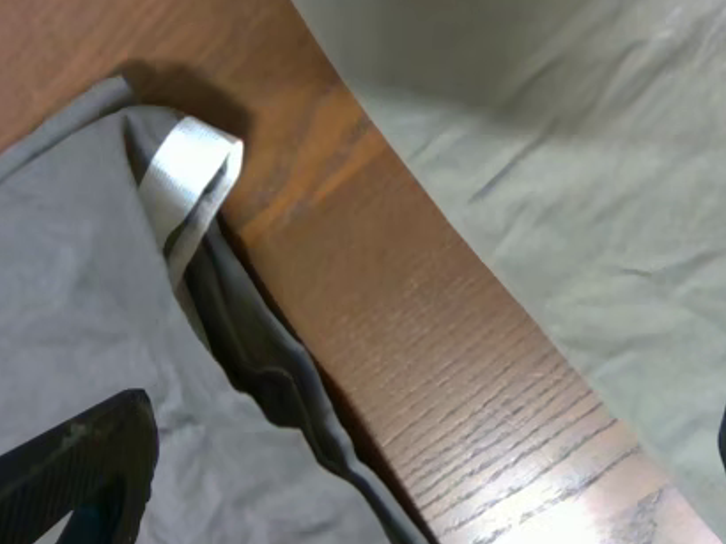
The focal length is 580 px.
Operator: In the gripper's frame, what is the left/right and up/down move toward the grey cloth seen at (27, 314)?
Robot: Left: 20.0 cm and down: 8.4 cm
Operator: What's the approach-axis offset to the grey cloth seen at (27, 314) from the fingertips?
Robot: 16.2 cm
